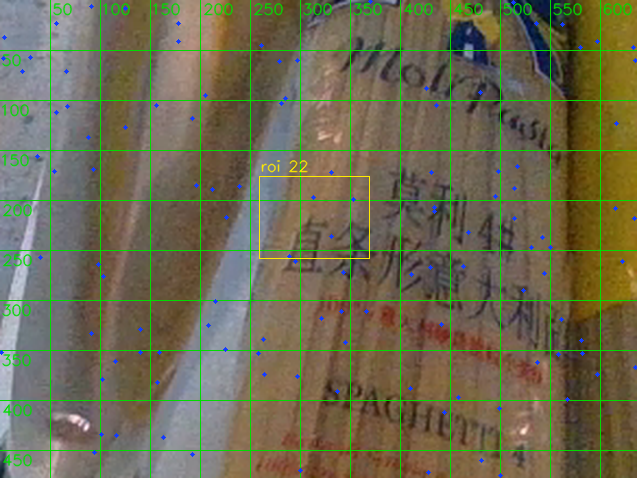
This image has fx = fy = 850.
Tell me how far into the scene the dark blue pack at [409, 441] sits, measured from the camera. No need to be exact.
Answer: ~7 inches
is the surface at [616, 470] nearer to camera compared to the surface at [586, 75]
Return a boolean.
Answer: true
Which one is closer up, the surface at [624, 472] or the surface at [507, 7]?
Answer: the surface at [624, 472]
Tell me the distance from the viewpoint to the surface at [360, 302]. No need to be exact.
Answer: ~7 inches
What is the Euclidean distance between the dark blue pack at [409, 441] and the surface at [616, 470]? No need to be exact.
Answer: ~2 inches
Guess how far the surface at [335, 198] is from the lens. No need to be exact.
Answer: ~8 inches
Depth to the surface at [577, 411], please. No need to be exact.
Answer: ~8 inches
